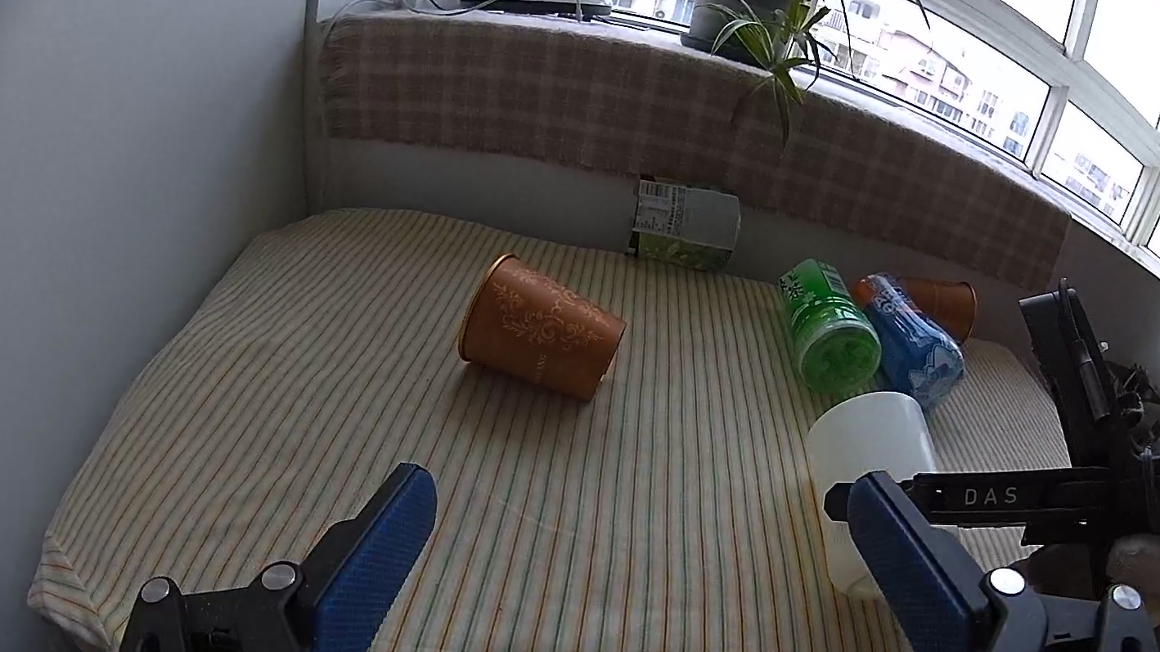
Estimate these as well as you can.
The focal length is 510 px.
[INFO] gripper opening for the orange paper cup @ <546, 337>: 6.0 cm.
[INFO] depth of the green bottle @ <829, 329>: 34.0 cm.
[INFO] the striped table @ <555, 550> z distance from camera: 22.3 cm.
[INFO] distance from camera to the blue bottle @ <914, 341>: 36.7 cm.
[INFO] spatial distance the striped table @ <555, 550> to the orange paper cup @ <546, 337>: 11.5 cm.
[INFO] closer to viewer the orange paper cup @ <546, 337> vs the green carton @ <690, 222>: The orange paper cup.
